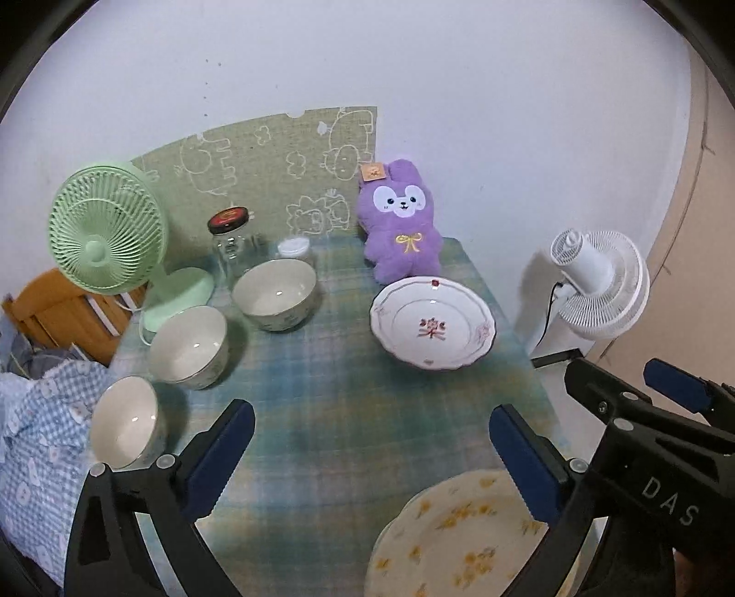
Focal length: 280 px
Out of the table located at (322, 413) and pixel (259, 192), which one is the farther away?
It's pixel (259, 192).
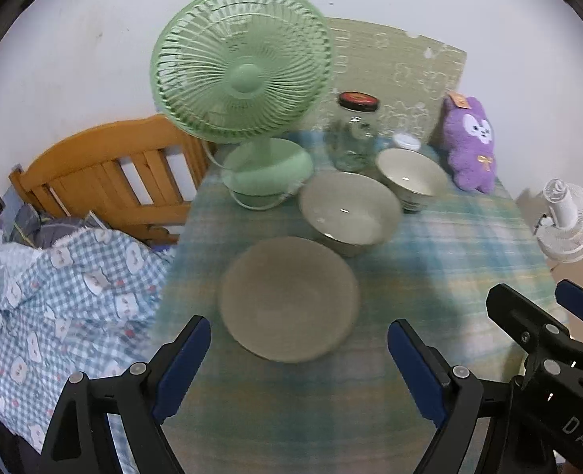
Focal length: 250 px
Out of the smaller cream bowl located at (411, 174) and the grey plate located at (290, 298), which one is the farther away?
It's the smaller cream bowl.
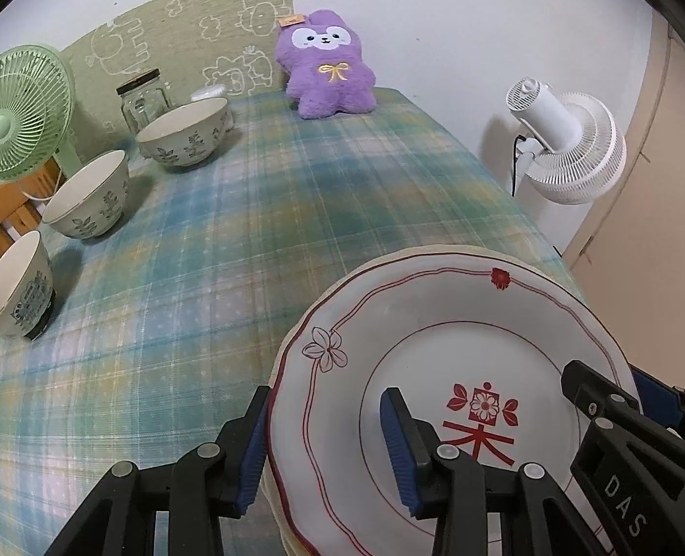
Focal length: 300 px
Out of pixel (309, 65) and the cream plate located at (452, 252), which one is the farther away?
It's pixel (309, 65).
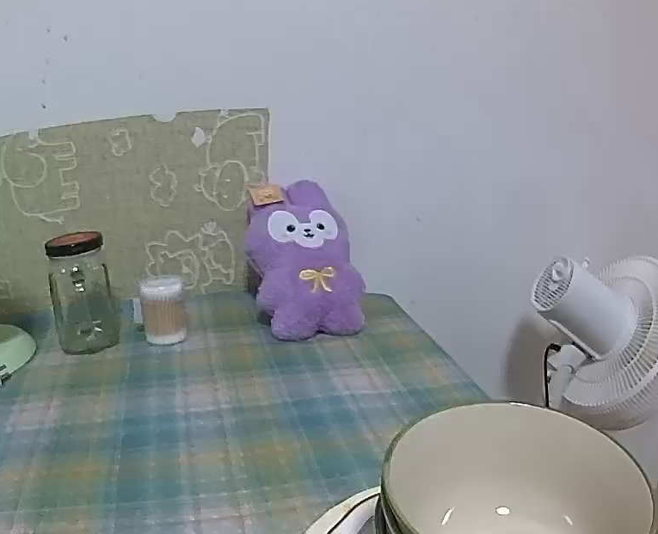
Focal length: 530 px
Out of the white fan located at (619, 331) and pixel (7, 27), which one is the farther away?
It's the white fan located at (619, 331).
